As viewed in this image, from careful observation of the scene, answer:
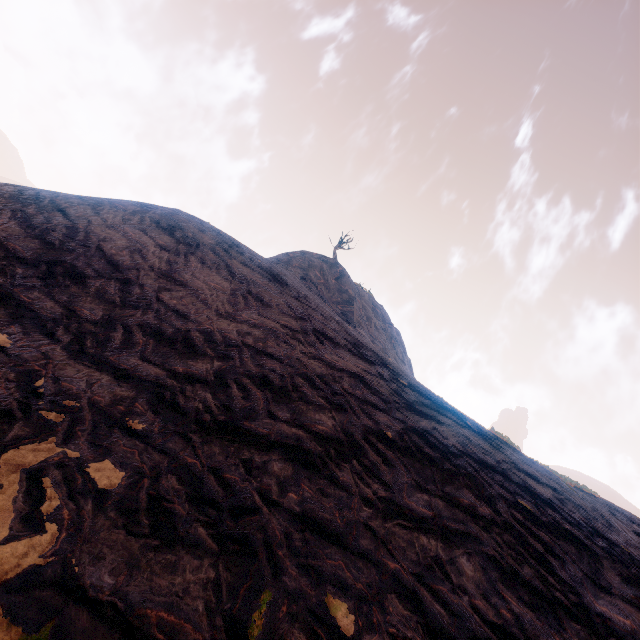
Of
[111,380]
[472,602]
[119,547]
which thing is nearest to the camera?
[119,547]

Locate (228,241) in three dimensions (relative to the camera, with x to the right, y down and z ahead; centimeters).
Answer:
(-484, -415, 1694)

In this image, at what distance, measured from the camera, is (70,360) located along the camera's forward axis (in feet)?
18.9

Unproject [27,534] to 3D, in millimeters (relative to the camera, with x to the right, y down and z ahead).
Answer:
(-2564, 1880, 2805)

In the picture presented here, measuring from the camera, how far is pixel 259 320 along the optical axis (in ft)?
34.3

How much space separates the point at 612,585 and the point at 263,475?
611 cm

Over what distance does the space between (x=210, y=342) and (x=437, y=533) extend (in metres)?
6.36

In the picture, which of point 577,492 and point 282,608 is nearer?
point 282,608

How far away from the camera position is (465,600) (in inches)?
158

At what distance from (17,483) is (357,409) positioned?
5927 millimetres

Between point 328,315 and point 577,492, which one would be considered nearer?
point 577,492

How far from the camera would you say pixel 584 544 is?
241 inches

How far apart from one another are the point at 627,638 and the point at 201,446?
6555 mm

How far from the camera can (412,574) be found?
4082 millimetres

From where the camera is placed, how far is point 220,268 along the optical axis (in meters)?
13.1

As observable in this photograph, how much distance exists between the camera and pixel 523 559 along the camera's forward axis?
16.6ft

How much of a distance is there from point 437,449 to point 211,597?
18.5ft

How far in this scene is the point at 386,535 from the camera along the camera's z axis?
4.52 meters

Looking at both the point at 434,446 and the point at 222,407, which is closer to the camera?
the point at 222,407

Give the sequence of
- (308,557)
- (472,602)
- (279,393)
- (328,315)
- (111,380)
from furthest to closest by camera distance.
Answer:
(328,315)
(279,393)
(111,380)
(472,602)
(308,557)

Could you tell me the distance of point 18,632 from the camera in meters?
2.20

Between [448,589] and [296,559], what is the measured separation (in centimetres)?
205

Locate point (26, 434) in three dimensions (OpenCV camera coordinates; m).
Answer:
(-3.53, 1.38, 3.85)
